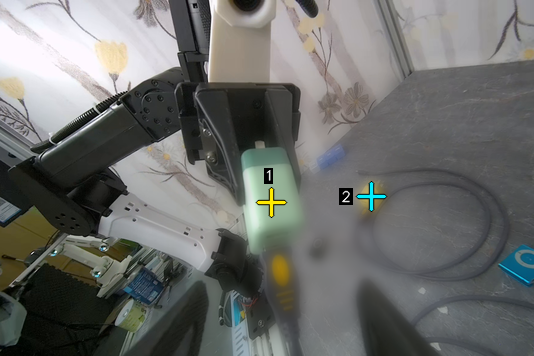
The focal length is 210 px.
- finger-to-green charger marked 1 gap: 40 millimetres
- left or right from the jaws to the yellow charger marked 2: right
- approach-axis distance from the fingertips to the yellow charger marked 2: 292 millimetres
